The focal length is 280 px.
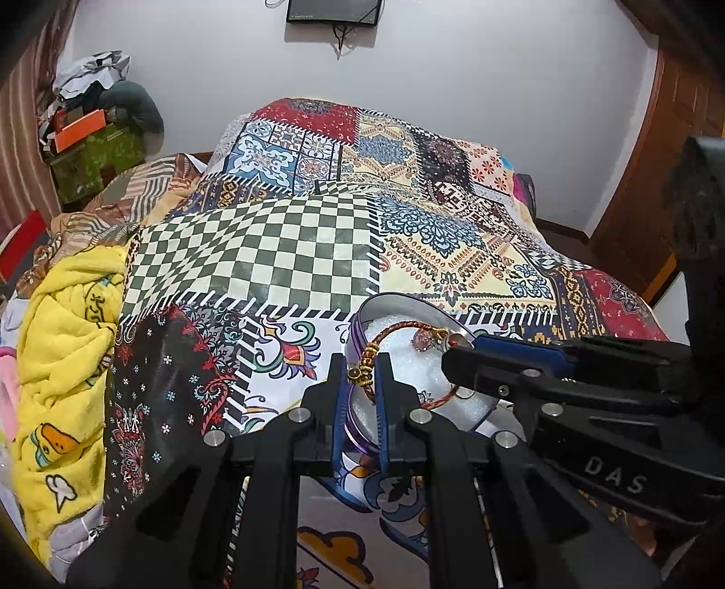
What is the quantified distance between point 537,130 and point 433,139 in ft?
3.64

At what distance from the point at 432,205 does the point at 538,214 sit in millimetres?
1746

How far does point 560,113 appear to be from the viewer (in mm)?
1055

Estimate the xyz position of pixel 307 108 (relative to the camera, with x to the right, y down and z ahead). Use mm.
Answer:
(-131, -428, 539)

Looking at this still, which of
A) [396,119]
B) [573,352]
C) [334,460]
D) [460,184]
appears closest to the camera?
[334,460]

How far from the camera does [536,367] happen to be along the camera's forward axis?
0.09 m

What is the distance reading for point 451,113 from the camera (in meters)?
1.16

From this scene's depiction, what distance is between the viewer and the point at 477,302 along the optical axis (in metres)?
0.20

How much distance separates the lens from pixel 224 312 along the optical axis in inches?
6.67

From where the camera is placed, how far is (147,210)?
58.2 cm

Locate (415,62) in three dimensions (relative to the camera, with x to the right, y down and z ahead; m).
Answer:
(0.243, -1.080, 0.963)

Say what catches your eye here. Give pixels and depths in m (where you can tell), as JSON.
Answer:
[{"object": "braided red-and-gold cord bracelet", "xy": [393, 334]}, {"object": "yellow fleece blanket", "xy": [63, 344]}, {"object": "round purple-rimmed tin box", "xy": [357, 435]}, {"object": "patchwork bedspread", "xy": [254, 253], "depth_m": 0.197}]

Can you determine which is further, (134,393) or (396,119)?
(396,119)

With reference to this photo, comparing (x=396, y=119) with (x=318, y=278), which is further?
(x=396, y=119)

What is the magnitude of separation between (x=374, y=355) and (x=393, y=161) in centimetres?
52.4

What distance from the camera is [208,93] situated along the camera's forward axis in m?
0.97

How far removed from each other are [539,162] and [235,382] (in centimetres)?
185.9

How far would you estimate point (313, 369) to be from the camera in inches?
6.25
